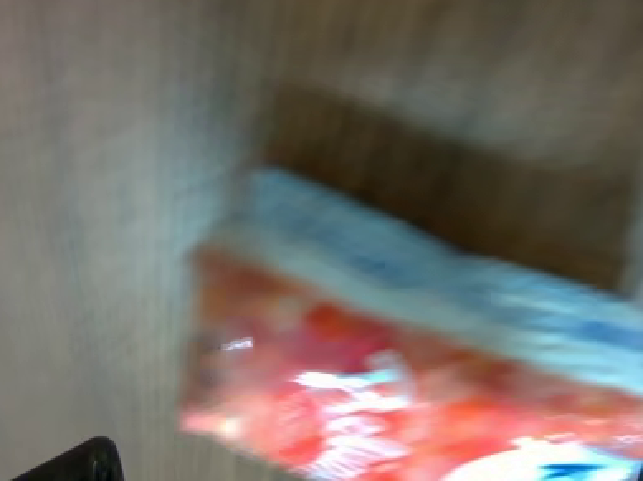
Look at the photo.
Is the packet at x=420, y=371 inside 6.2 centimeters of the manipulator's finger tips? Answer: Yes.
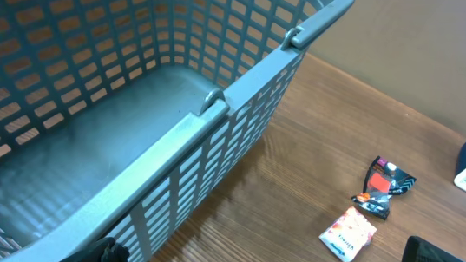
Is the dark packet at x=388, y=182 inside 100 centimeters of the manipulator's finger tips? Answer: Yes.
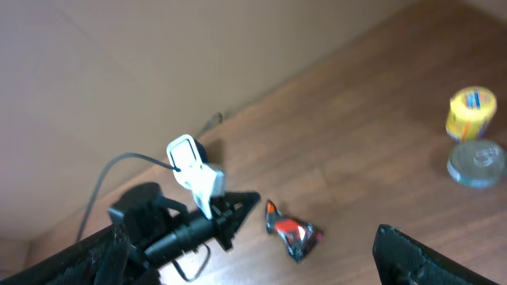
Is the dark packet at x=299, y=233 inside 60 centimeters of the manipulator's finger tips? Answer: Yes.
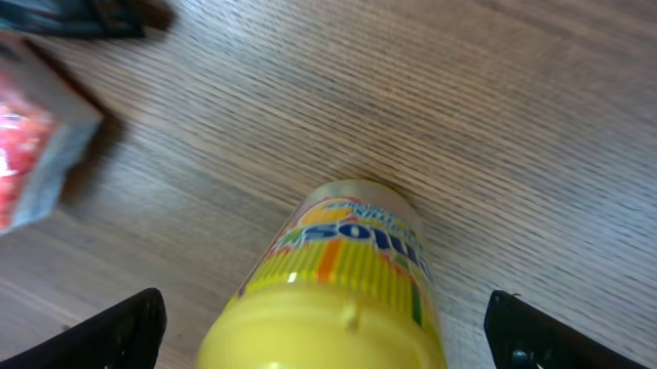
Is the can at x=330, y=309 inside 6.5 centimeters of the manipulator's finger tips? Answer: Yes.
